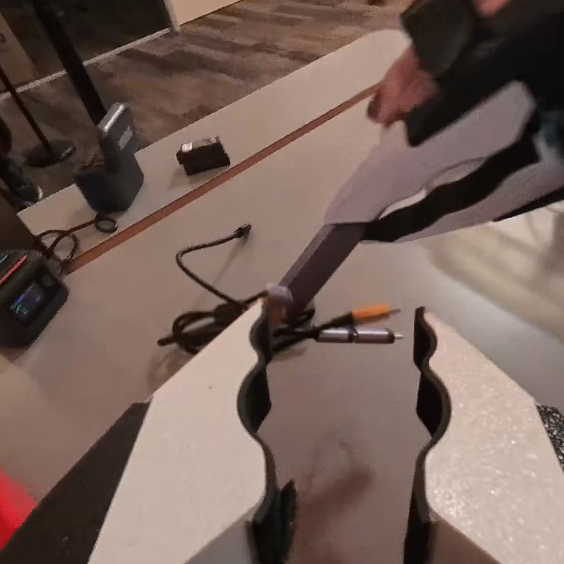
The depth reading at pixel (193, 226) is fifty-two centimetres.
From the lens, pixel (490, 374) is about nine centimetres away.
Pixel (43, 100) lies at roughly three hundred thirty-five centimetres from the camera.
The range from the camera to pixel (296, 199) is fifty-one centimetres.
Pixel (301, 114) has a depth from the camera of sixty-seven centimetres.
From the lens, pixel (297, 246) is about forty-five centimetres away.
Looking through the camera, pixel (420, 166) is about seventeen centimetres away.
